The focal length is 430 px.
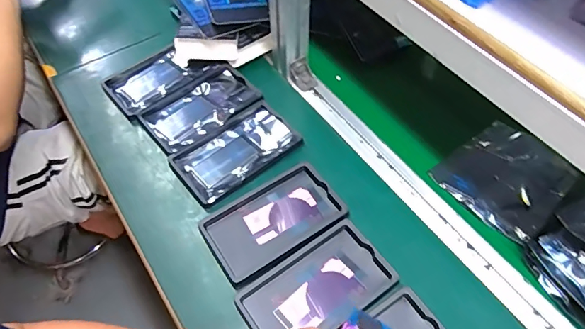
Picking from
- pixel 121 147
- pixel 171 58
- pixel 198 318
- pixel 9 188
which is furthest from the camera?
pixel 9 188

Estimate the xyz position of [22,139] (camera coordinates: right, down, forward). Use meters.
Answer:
(-0.522, -0.049, 0.831)

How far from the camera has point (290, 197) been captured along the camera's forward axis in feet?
1.763

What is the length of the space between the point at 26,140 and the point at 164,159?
0.436 meters

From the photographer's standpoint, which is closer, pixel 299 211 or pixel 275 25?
pixel 299 211

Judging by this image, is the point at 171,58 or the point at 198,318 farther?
the point at 171,58

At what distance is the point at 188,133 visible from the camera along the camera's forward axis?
587 mm

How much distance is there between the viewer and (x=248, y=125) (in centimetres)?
59.9

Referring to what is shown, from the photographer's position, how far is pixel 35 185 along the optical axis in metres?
0.783

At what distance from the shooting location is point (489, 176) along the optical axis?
0.539 meters

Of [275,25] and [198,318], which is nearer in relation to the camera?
[198,318]

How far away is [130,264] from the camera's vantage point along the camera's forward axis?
121.9cm

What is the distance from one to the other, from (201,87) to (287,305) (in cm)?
34.4

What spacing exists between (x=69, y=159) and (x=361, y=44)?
0.557 metres

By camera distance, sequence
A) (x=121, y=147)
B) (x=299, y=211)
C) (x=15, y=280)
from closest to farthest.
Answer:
(x=299, y=211)
(x=121, y=147)
(x=15, y=280)

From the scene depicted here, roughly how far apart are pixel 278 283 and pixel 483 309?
224 millimetres

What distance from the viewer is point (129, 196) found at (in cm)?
53.7

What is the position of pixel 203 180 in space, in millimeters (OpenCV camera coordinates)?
(-113, 20, 548)

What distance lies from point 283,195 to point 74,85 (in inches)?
14.61

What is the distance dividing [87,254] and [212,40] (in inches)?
30.68

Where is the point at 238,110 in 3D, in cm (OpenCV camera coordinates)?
(-7.5, -7.4, 59.8)

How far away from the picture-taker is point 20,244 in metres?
1.191

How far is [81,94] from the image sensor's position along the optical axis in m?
0.642
